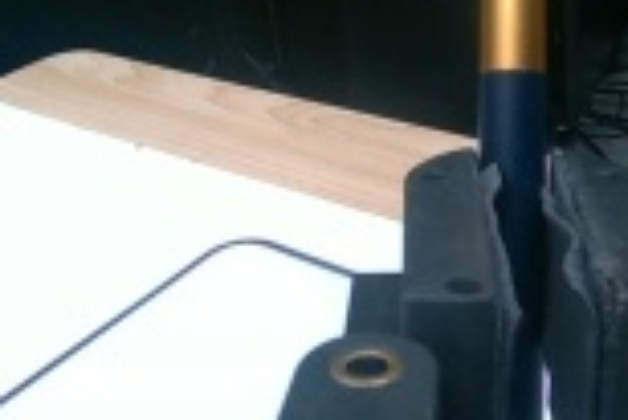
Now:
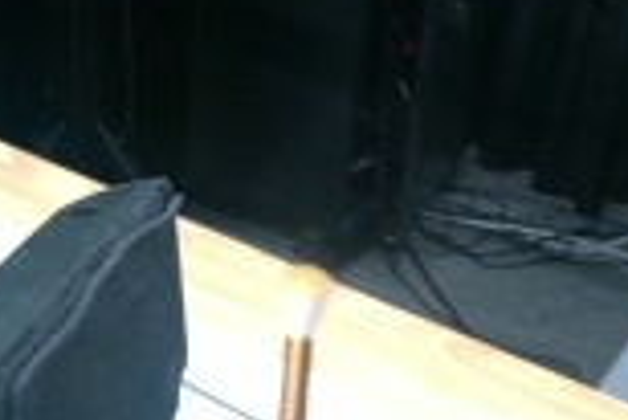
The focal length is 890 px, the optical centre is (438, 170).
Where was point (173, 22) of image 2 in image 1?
out of view
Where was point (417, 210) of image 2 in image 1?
[585, 94]
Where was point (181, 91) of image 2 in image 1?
[324, 9]
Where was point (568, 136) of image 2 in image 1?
out of view
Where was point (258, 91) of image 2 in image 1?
out of view
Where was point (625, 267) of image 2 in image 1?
out of view
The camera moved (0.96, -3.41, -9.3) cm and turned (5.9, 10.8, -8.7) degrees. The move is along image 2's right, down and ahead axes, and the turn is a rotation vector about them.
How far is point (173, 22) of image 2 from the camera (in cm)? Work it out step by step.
Same point in image 1: out of view, so can't triangulate
Depth by eye ≈ 162.8 cm
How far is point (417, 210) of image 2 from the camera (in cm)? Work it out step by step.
Same point in image 1: (585, 94)
Lens distortion: small
With the camera's turn undone = (585, 94) rotated by (-5.9, -10.8, 8.7) degrees = (419, 196)
Parallax in y = 196 − 210 = -14 px
Pixels from centre = 196 − 170 = 26 px
Depth = (focal length × move down − pixels from centre × move ahead) ÷ parallax = (890 × (-3.41) − 26 × (-9.3)) ÷ (-14) = (-3034.9 − (-241.8)) ÷ (-14) = -2793.1 ÷ (-14) = 199.5 cm
